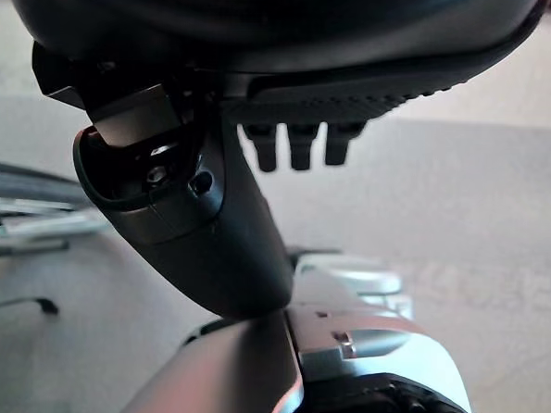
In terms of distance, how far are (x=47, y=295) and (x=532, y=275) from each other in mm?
985

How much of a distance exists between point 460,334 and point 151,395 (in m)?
0.67

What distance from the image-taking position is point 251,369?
0.249 feet

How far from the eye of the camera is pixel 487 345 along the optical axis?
56.0cm

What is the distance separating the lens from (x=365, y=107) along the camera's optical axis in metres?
0.07

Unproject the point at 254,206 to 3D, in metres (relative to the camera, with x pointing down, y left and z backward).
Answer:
(0.000, 0.006, -0.076)

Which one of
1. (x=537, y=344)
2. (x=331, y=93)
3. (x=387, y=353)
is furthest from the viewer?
(x=537, y=344)

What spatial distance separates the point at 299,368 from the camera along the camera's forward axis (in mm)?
76

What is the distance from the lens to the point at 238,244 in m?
0.07

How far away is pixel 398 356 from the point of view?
0.280 feet

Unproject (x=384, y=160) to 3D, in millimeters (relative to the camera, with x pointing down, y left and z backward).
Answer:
(-100, -237, -618)

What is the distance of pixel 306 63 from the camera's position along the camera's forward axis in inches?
1.98

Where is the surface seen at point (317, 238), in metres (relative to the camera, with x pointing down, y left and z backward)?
(0.068, -0.088, -0.592)

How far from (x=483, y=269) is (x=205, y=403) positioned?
689 millimetres

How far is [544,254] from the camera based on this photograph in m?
0.59

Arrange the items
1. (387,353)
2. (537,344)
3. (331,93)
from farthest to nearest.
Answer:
(537,344), (387,353), (331,93)

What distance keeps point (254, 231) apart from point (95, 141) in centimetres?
4.3

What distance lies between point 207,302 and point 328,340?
3.9 cm

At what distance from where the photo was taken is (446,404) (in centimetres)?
6.9

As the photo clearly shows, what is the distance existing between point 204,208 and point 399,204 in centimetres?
61.2

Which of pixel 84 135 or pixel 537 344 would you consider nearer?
pixel 84 135

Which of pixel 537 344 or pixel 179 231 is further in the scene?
pixel 537 344
